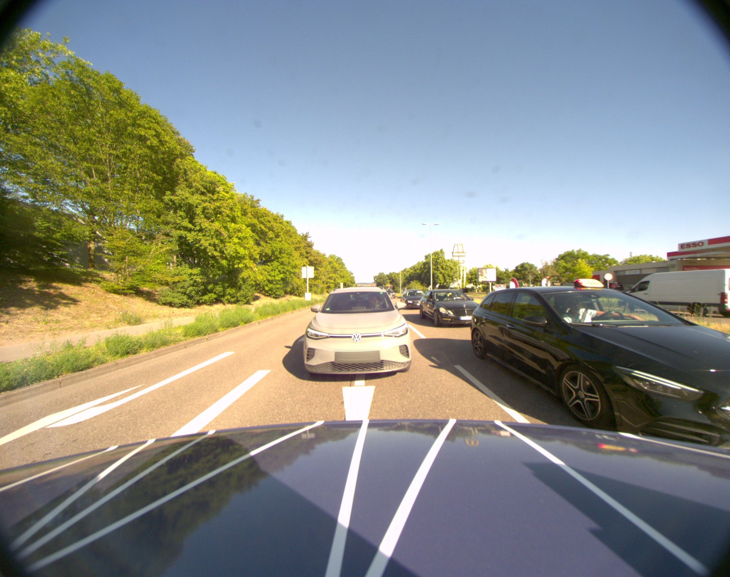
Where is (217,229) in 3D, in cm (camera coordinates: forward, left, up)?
(1429, 832, 344)

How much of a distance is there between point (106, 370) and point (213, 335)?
385 cm

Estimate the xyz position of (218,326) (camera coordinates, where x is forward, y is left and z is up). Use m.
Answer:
(9.78, 5.63, -1.35)

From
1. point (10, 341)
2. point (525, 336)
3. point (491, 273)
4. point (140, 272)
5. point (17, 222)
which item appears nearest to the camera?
point (525, 336)

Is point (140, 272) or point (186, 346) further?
point (140, 272)

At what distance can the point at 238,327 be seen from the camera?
1102cm

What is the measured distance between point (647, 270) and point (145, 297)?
59385 mm

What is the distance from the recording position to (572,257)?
2557 inches

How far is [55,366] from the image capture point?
478 cm

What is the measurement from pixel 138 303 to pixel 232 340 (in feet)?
25.9

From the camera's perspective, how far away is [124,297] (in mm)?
13017

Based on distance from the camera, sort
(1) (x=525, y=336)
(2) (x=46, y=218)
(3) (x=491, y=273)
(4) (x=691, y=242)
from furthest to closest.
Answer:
(3) (x=491, y=273) → (4) (x=691, y=242) → (2) (x=46, y=218) → (1) (x=525, y=336)

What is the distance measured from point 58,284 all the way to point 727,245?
50.6 metres

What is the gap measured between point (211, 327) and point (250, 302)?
13449 mm

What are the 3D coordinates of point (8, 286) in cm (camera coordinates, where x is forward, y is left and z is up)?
(972, 1355, 18)

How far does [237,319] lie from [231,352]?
358 cm

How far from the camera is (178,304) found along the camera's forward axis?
46.5 feet

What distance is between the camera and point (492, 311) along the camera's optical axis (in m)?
5.04

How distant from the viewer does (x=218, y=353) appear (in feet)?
24.4

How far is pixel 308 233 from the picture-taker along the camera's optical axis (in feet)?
150

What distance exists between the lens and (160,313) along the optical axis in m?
12.9

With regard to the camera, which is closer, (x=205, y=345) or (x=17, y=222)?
(x=205, y=345)

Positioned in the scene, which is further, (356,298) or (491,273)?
(491,273)
